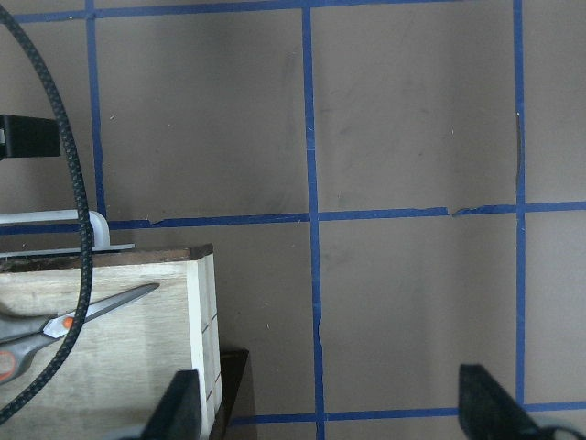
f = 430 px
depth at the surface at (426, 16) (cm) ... 47.2
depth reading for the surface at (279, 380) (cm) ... 50.3
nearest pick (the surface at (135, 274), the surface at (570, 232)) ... surface at (135, 274)
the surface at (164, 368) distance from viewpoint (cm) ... 37.1
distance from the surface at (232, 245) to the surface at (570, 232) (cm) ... 39.2
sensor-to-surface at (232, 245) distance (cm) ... 49.2
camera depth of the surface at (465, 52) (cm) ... 47.5
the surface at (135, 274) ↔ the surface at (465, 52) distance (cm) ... 41.9
